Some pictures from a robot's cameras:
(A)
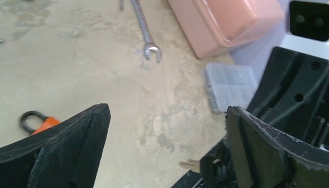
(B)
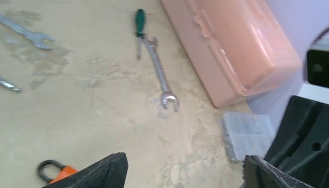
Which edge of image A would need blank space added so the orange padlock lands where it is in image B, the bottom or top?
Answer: top
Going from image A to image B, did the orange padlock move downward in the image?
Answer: yes
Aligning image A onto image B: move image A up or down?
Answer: down
